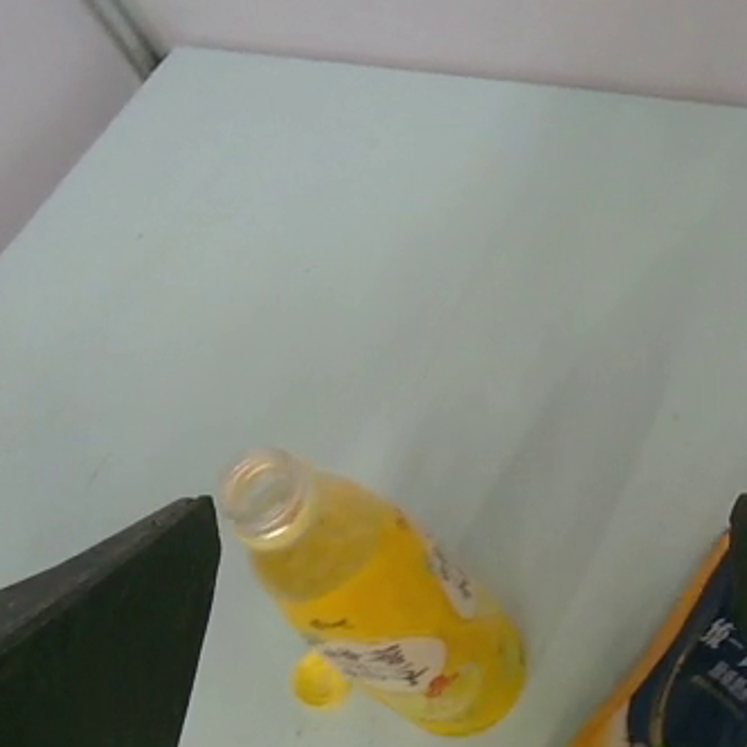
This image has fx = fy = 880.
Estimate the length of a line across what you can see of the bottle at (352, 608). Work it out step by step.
Actual span ≈ 6.1 cm
Endpoints: (311, 652), (422, 534)
Span in pixels = sqrt((422 - 311)^2 + (652 - 534)^2) = 162 px
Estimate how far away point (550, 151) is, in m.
0.609
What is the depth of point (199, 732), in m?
0.464
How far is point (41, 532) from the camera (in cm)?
56.6
